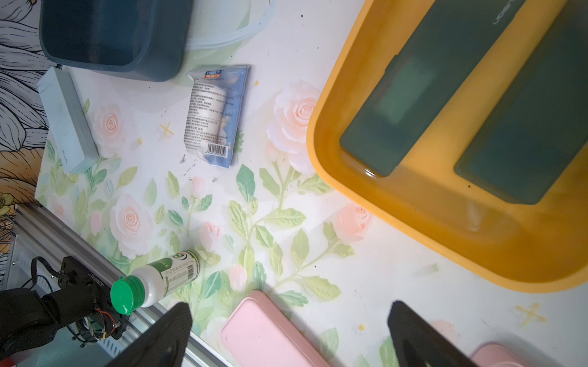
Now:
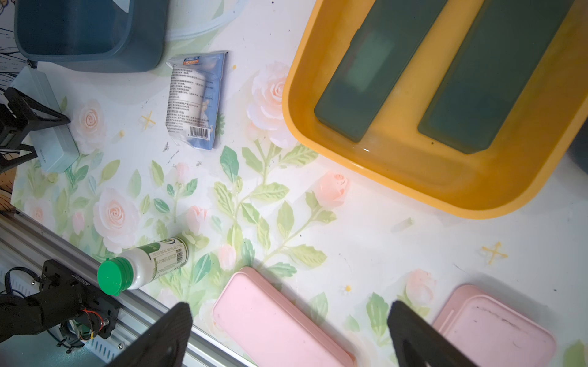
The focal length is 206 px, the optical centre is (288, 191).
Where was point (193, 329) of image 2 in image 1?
[200, 343]
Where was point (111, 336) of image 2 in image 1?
[122, 337]
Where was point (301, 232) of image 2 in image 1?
[316, 263]
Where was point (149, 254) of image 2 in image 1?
[161, 273]
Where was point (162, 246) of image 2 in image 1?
[174, 263]
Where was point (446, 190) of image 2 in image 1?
[481, 240]
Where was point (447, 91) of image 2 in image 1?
[494, 135]
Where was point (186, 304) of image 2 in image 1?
on the gripper
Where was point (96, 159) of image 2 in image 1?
[114, 164]
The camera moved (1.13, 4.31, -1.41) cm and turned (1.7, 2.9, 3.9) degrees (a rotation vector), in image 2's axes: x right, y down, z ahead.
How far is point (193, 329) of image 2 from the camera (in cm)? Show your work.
Same point in image 1: (200, 343)
Lens distortion: small, but non-square pixels can throw off triangulation
Estimated depth ≈ 34.5 cm
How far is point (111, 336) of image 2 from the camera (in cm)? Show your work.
Same point in image 1: (122, 337)
Lens distortion: small, but non-square pixels can throw off triangulation
Estimated depth ≈ 38.9 cm
